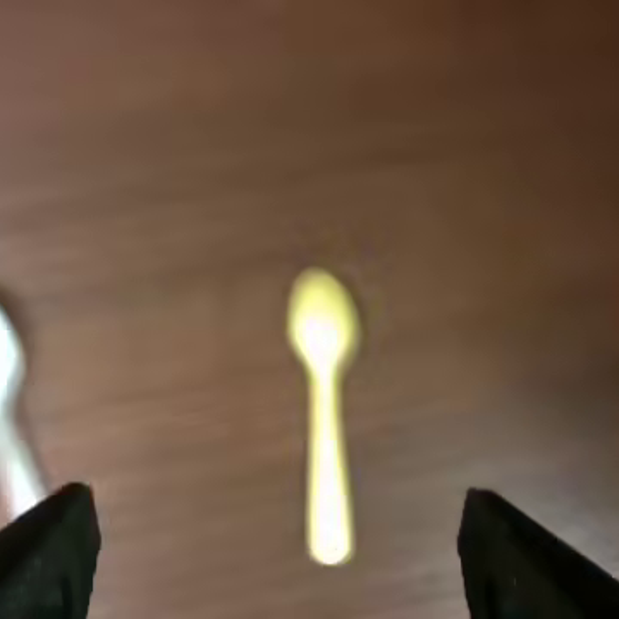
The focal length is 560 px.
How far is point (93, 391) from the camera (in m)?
0.296
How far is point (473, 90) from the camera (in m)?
0.316
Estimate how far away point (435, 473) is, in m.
0.313
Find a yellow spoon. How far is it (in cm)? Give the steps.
Position in the image: (325, 334)
Endpoints: (324, 270), (324, 563)
Size in pixels = 563 - 270 = 293 px
Real size ≈ 16.0 cm
Depth = focal length · real size / size in pixels = 560 · 16.0 / 293 = 30.6 cm
